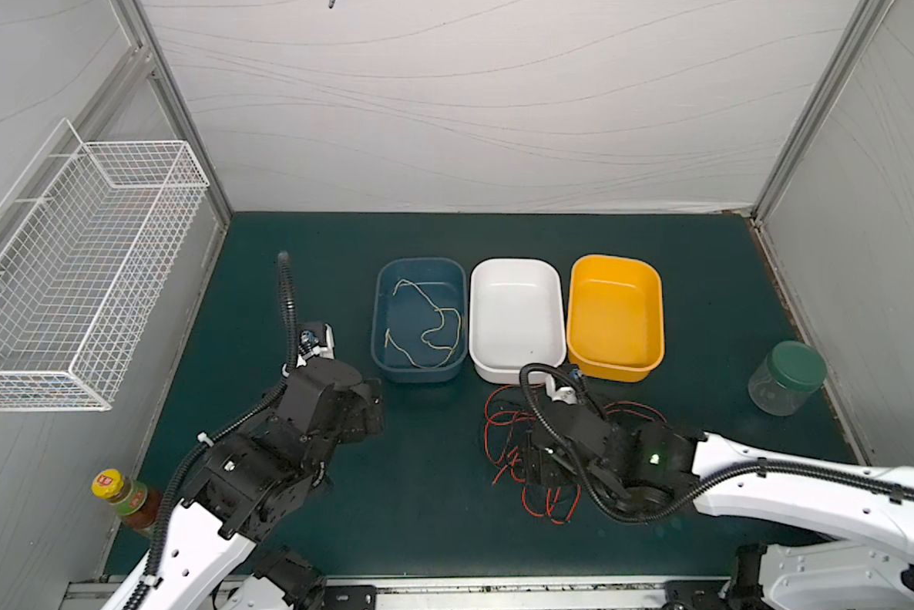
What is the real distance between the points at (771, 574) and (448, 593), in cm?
40.9
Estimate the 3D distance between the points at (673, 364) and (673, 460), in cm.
40.7
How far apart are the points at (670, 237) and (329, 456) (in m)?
0.886
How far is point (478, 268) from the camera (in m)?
1.056
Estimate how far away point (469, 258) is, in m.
1.070
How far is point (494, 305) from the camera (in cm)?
108.2
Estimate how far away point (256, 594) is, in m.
0.616
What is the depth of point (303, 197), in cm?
123.3
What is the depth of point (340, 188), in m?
1.214
